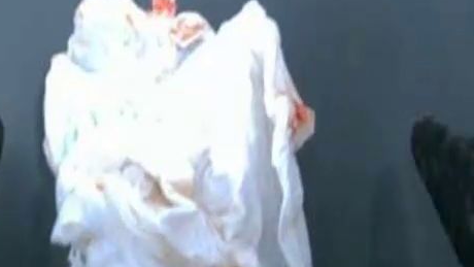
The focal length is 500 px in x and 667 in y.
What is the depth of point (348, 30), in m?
0.144
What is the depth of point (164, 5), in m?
0.108
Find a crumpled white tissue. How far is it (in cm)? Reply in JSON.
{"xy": [183, 219], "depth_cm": 9.3}
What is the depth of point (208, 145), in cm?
9.8
